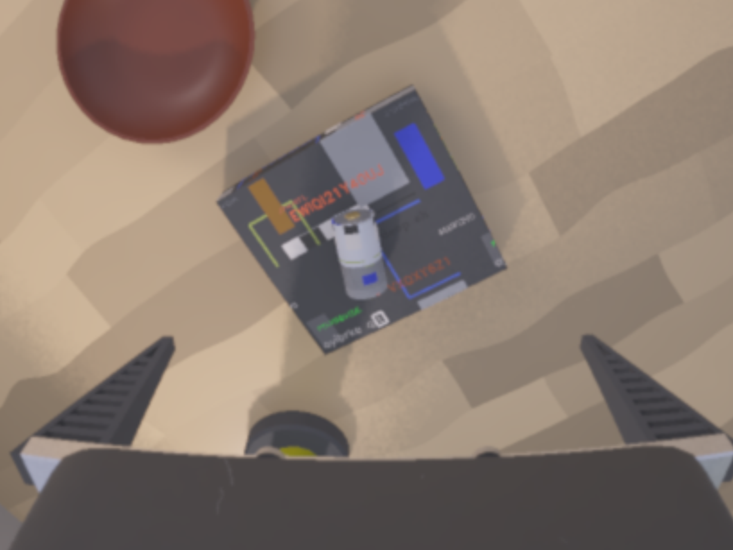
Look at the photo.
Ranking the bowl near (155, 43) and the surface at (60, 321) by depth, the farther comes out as the surface at (60, 321).
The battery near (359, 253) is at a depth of 34cm.
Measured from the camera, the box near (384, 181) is 34cm away.
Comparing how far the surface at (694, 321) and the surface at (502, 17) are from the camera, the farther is the surface at (694, 321).
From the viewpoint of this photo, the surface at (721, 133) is 34cm away.
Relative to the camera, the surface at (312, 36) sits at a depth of 32cm.
